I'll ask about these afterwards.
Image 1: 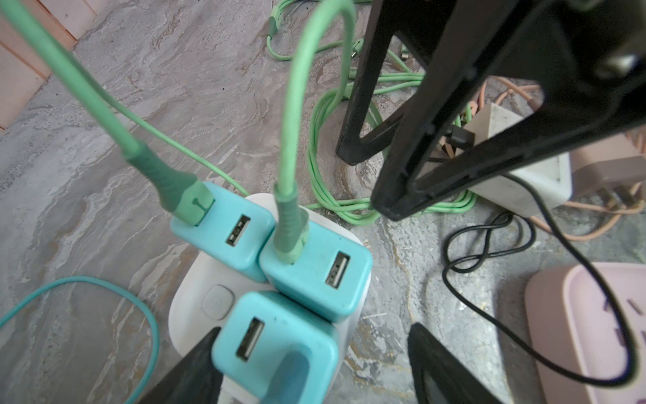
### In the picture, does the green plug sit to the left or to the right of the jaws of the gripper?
left

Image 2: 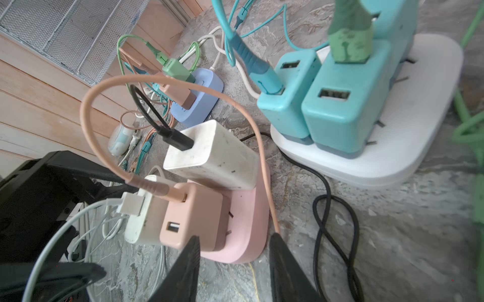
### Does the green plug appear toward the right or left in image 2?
right

